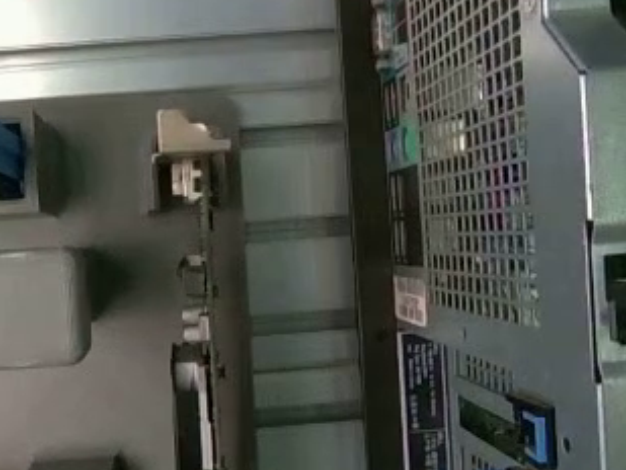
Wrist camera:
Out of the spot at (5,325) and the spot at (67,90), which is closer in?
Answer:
spot at (5,325)
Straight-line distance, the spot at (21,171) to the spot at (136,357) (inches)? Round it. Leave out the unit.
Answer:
4
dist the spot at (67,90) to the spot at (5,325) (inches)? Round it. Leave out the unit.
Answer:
7
